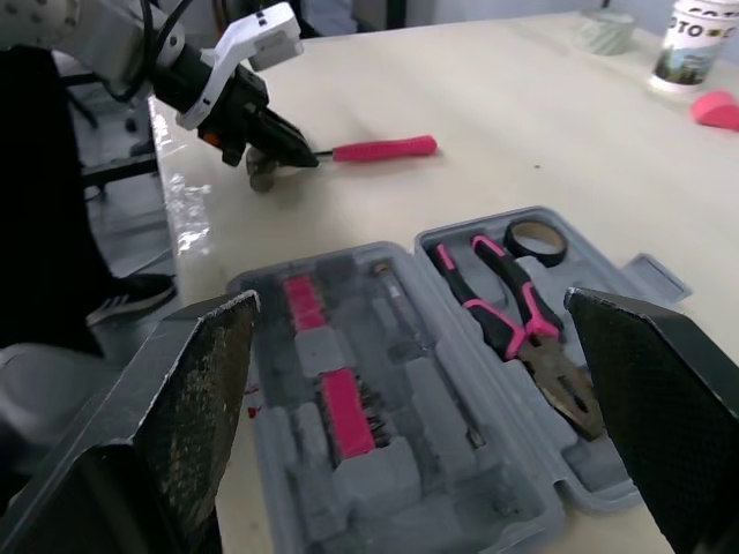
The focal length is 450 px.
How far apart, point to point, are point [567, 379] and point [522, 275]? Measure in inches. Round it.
3
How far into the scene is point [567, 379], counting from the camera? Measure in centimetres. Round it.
25
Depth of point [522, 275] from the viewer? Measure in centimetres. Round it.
30
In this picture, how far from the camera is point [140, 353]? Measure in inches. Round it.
3
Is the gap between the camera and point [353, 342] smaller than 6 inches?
No
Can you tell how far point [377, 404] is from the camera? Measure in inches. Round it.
9
